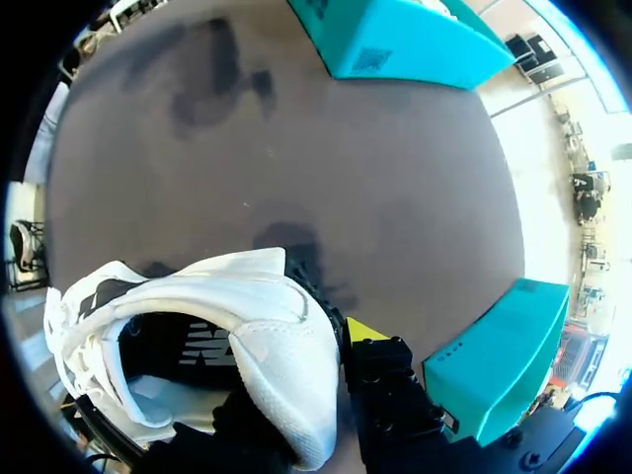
Between the surface at (358, 245) and the surface at (263, 232), how far is it?
~3.9 inches

Between the surface at (415, 118) and the surface at (479, 229), how far is it?
~7.6 inches

Between the surface at (156, 189) and the surface at (490, 324), how far is it?
~19.8 inches

